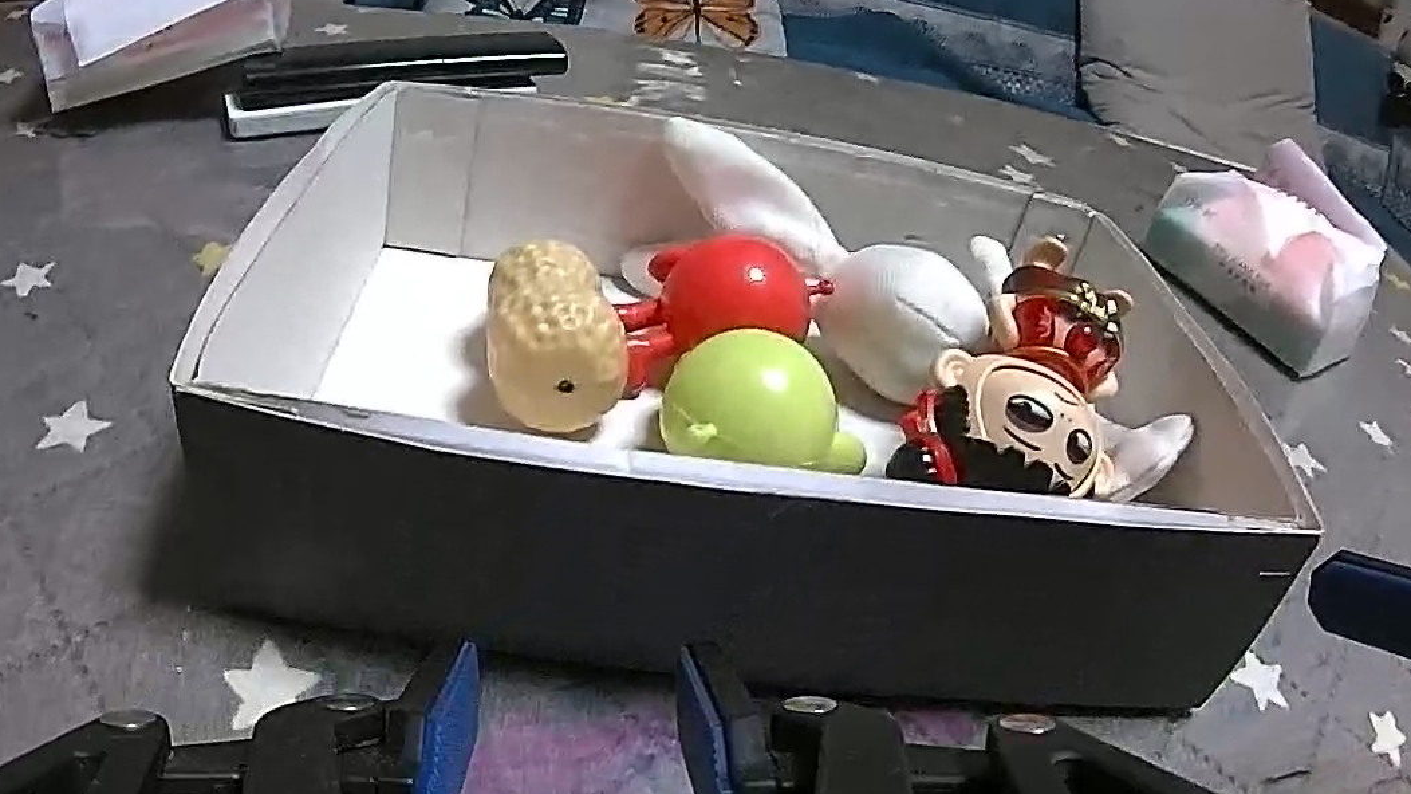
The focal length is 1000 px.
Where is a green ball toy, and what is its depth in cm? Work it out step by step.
Location: (749, 403)
Opposite edges: (666, 386), (836, 406)
Apparent size = sqrt((836 - 666)^2 + (406 - 386)^2) = 171 px
Real size ≈ 4.8 cm
Depth = focal length * real size / apparent size = 1000 * 4.8 / 171 = 28.1 cm
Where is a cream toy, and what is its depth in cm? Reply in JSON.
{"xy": [555, 335], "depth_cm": 27.4}
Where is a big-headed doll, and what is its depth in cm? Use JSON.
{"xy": [1017, 416], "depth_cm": 25.4}
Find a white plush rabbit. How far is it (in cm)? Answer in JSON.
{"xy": [897, 295], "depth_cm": 31.0}
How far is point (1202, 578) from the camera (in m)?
0.210
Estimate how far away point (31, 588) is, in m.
0.235
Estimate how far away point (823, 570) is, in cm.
21.0
